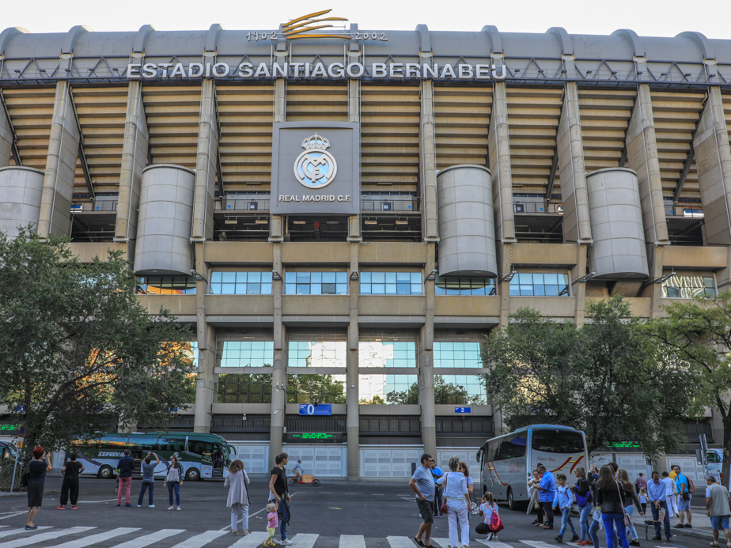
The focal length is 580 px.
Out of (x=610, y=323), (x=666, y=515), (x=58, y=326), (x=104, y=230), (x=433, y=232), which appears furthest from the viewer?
(x=104, y=230)

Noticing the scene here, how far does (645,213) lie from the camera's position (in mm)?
47348

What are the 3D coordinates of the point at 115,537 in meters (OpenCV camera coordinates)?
(-4.87, 5.12, 11.21)

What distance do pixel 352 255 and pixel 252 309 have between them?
8809 mm

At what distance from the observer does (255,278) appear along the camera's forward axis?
46631 millimetres

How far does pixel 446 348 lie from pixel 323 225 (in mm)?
14685

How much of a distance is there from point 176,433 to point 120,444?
11.9ft

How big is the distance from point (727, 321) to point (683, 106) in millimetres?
31556

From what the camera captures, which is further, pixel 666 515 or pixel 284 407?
pixel 284 407

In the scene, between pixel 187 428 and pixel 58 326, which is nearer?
pixel 58 326

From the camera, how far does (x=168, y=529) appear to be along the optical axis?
12844 millimetres

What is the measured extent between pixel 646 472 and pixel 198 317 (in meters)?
36.5

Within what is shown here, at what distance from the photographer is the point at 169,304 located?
147 ft

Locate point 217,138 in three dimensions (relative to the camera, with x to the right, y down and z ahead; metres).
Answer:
(-12.48, -11.44, 48.97)

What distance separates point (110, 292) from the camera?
26223mm

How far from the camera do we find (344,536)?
12336mm

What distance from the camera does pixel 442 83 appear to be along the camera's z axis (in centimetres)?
4774

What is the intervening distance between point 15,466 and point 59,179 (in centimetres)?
2879

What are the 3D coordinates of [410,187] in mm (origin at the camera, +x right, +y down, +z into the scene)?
(3966, -7678, 52027)

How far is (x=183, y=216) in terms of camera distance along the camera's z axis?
1788 inches

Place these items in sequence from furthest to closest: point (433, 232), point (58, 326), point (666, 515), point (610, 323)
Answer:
point (433, 232) > point (610, 323) > point (58, 326) > point (666, 515)

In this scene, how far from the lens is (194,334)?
148ft

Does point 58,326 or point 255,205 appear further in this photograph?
point 255,205
